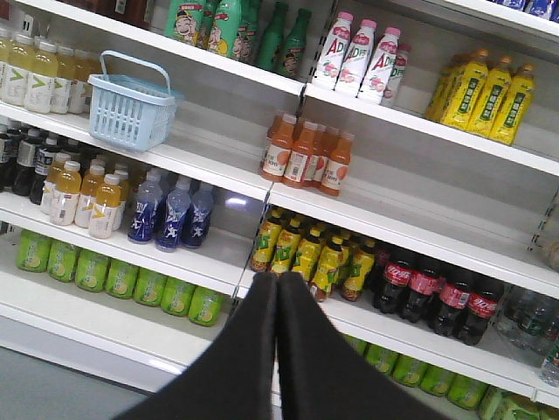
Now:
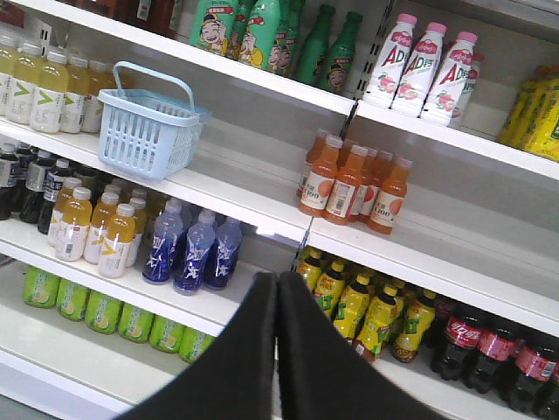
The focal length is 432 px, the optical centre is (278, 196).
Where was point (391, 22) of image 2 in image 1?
[335, 17]
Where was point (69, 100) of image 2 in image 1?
[58, 84]
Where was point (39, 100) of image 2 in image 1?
[34, 84]
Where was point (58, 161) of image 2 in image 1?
[48, 139]
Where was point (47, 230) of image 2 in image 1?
[40, 200]
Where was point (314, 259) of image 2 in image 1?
[276, 218]
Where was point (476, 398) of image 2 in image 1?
[408, 327]
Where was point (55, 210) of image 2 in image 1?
[47, 182]
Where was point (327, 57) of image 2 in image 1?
[282, 47]
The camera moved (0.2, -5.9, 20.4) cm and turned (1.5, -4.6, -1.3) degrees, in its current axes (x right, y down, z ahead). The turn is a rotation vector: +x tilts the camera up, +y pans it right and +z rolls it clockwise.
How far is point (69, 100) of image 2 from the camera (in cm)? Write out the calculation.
Match in image 1: (58, 84)
Lens distortion: small
Corrected for the turn = (58, 84) rotated by (-1.5, 4.6, 1.3) degrees = (104, 95)
Disparity in x = 104 − 69 = 35 px
Pixels from centre = 104 − 278 = -174 px
Depth = (focal length × move right − pixels from centre × move ahead) / disparity = (432 × 0.2 − (-174) × 20.4) / 35 = (86.4 − (-3549.6)) / 35 = 3636 / 35 = 103.9 cm
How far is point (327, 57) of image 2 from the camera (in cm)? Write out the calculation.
Match in image 1: (282, 47)
Lens distortion: small
Corrected for the turn = (282, 47) rotated by (-1.5, 4.6, 1.3) degrees = (320, 59)
Disparity in x = 320 − 327 = -7 px, too small to triangulate
Depth ≈ 113.1 cm
